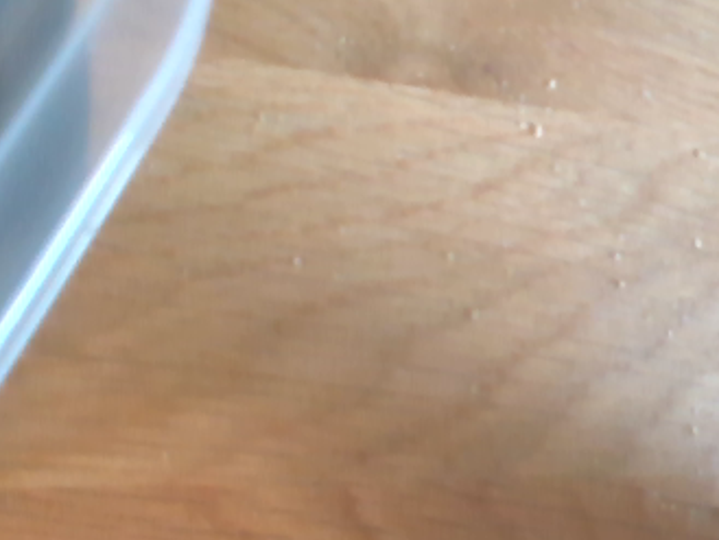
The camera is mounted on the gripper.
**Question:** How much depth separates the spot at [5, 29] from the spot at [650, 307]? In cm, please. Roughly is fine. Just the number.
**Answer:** 4

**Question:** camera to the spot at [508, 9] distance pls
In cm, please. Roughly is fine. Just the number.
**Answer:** 17

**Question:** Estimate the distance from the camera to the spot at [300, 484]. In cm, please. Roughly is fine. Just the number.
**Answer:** 14

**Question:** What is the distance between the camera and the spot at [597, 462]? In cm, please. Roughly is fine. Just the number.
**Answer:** 16

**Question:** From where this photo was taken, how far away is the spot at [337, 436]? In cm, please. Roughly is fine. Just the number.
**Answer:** 15

